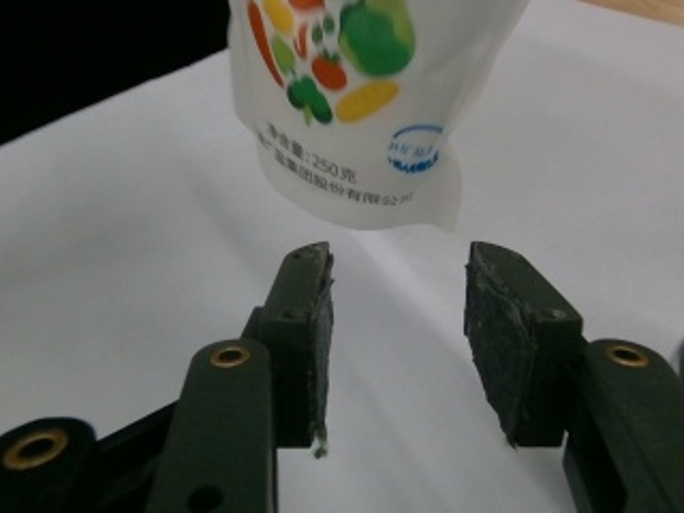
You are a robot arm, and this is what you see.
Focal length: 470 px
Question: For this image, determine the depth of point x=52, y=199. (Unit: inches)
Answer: That's 13 inches.

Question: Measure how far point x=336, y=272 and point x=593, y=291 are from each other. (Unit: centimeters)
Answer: Somewhere around 12 centimeters.

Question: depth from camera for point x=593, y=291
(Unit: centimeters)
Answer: That's 20 centimeters.

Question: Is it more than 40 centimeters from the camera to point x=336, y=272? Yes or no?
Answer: No.

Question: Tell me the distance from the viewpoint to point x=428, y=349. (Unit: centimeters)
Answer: 20 centimeters, roughly.

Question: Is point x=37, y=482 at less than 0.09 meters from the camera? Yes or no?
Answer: Yes.

